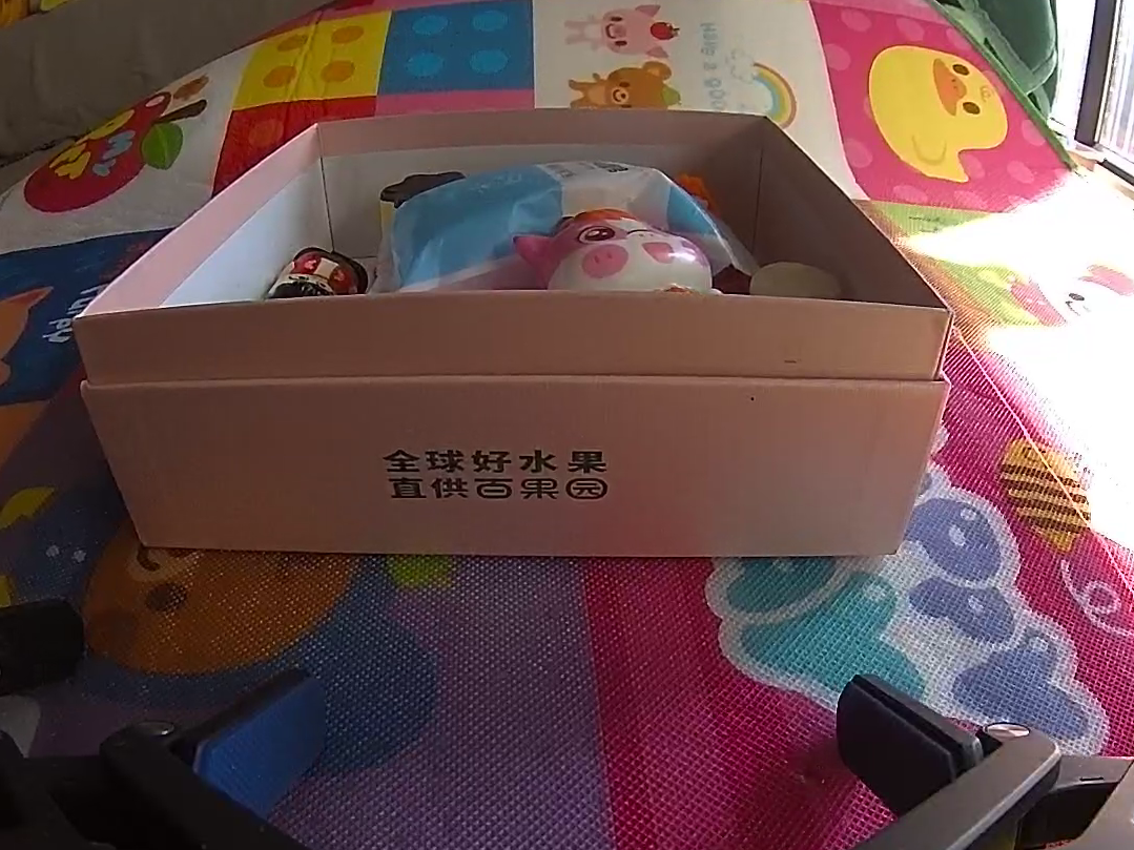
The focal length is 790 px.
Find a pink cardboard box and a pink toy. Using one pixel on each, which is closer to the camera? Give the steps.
Pink cardboard box: pixel (409, 421), depth ≈ 16.3 cm
Pink toy: pixel (596, 250), depth ≈ 19.7 cm
Comparison: 16.3 < 19.7
Closer: pink cardboard box
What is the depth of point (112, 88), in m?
1.048
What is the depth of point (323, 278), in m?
0.255
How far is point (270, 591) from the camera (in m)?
0.180
